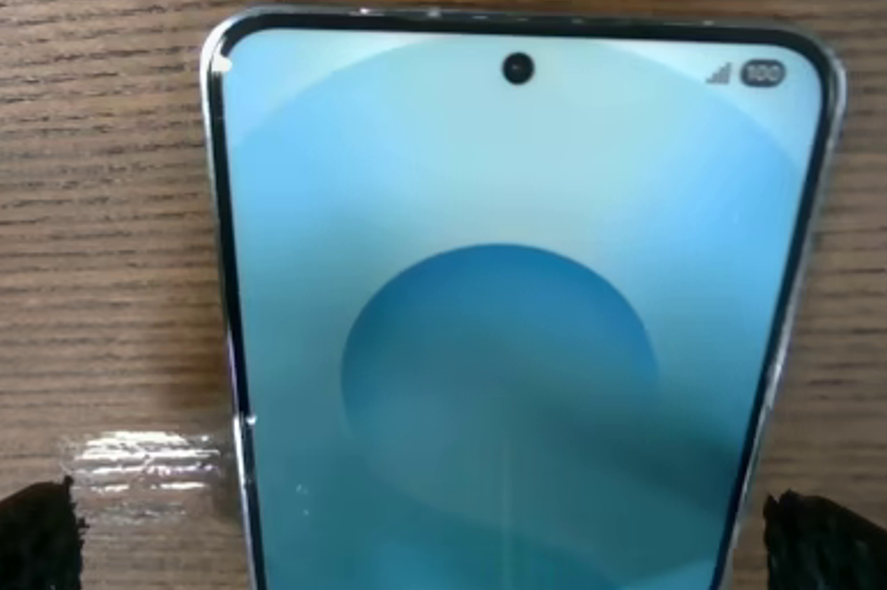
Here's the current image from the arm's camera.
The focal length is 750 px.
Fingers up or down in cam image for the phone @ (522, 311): up
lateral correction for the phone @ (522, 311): right
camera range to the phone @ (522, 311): 3.8 inches
